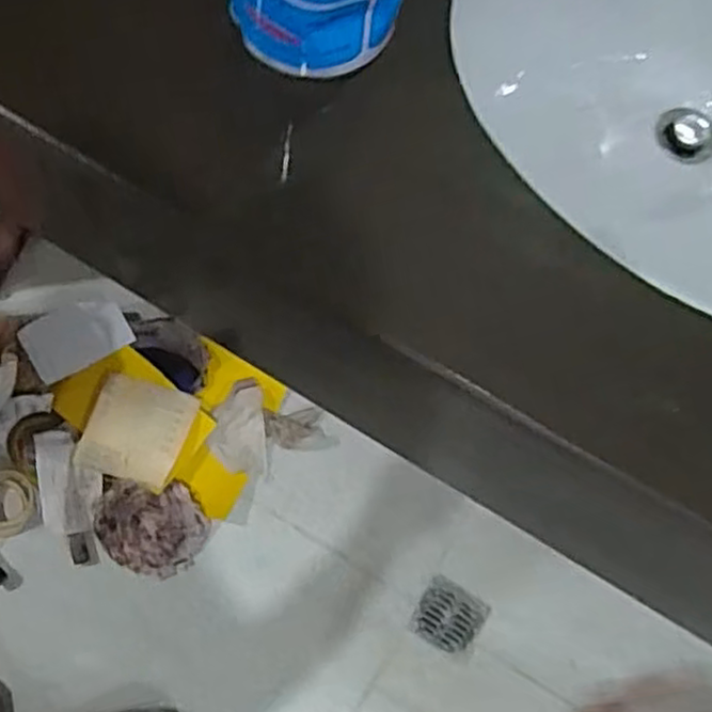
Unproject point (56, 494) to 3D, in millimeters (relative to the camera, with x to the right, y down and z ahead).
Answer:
(-481, 225, 1132)

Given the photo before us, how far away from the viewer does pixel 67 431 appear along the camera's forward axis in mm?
1162

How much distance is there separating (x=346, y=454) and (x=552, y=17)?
0.72 meters

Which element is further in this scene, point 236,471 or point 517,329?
point 236,471

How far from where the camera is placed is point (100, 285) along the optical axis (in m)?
1.31

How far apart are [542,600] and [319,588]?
34.3 cm

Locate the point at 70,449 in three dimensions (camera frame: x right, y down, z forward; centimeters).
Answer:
(-46.2, 15.4, 115.3)

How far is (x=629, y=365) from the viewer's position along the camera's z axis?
522 mm

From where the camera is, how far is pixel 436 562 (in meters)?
1.23

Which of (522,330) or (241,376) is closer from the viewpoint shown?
(522,330)

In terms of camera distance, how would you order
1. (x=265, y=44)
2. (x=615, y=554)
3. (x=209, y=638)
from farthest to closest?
1. (x=209, y=638)
2. (x=615, y=554)
3. (x=265, y=44)

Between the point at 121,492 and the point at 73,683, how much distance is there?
0.31 m

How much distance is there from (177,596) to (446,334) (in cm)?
82.3

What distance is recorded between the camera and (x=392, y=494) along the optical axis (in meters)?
1.25

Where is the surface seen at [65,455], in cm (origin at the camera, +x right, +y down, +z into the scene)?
(-47.0, 16.3, 115.0)

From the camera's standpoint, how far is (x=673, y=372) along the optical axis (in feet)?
1.71

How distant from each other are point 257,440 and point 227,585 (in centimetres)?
24.0

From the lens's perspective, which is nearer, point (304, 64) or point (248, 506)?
point (304, 64)

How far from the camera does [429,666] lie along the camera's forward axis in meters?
1.21

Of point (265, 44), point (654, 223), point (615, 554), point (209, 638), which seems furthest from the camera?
point (209, 638)

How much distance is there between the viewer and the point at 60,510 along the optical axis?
1.13 m

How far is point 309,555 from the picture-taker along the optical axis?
1215 mm

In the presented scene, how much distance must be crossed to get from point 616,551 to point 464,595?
0.67m
